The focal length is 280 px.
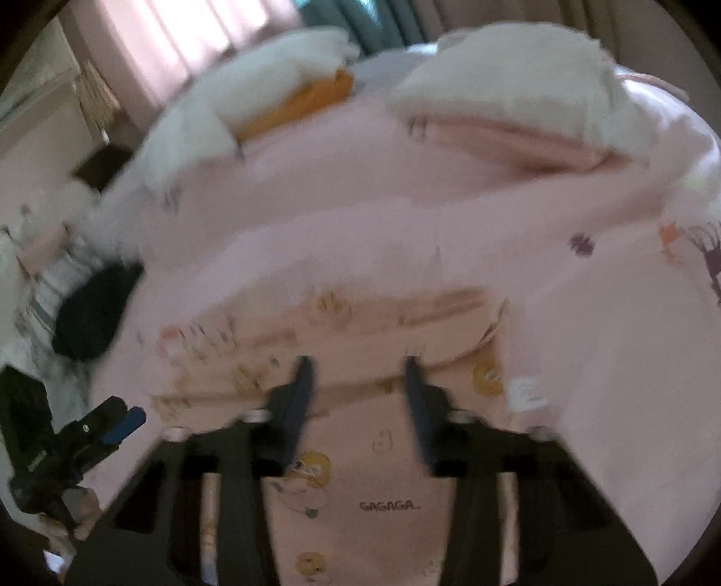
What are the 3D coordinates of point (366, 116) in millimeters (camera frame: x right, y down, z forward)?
(6, -243, 320)

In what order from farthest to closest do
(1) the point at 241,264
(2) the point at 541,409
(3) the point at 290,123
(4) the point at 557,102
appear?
(3) the point at 290,123 > (1) the point at 241,264 > (4) the point at 557,102 > (2) the point at 541,409

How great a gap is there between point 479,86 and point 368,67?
1.923 feet

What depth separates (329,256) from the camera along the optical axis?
268mm

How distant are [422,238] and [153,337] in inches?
15.94

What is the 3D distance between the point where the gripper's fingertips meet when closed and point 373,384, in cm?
5.7

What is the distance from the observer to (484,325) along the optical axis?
174 millimetres

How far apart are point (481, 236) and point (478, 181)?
85 millimetres

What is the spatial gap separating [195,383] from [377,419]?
8.21 inches

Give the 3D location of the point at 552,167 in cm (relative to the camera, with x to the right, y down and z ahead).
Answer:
(18.7, -12.4, 20.1)

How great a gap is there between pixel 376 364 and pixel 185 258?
0.429 m

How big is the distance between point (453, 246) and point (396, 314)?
7.4 centimetres

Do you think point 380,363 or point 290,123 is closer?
point 380,363

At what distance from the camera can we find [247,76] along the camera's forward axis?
351 mm

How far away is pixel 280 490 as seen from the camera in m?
0.154

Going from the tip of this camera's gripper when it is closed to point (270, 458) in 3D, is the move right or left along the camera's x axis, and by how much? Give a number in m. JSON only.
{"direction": "left", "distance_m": 0.028}

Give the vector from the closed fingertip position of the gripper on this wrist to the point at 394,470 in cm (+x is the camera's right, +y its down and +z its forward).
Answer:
(1.8, 6.9, 1.2)

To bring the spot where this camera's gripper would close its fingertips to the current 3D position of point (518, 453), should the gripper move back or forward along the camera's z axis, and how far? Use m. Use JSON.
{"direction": "back", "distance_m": 0.069}

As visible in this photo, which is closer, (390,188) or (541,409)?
(541,409)

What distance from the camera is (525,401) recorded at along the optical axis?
0.442 ft

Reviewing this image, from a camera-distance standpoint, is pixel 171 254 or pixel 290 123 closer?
pixel 290 123

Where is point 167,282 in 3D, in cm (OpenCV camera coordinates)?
(-35.2, -2.1, 41.2)

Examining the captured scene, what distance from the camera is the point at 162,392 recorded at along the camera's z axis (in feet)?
0.851

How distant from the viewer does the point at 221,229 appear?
1.347 feet

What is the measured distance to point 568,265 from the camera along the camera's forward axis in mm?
169

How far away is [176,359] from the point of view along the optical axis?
283mm

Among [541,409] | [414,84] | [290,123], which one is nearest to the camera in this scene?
[541,409]
